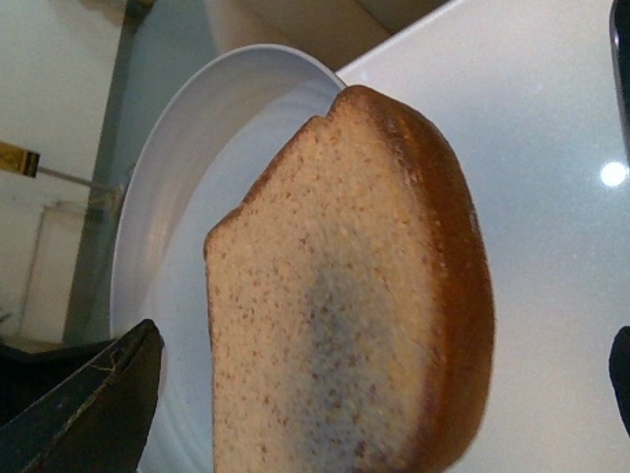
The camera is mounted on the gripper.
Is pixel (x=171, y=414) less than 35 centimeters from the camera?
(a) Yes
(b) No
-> a
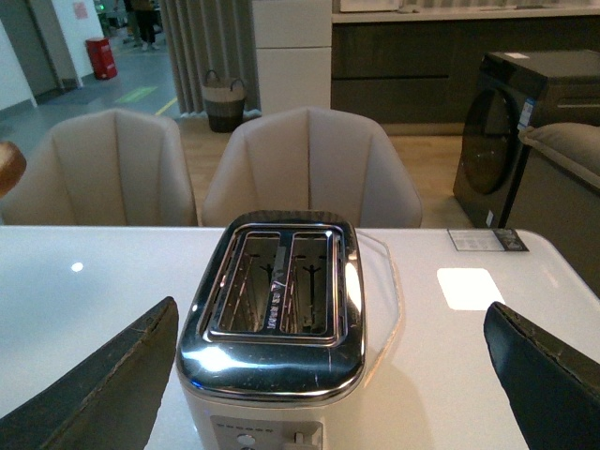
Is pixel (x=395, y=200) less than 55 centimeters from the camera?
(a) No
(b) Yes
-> a
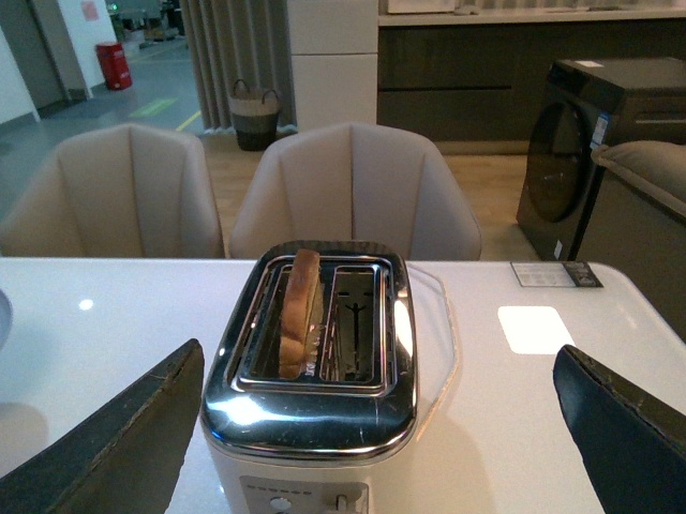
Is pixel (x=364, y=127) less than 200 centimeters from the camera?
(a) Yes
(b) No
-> a
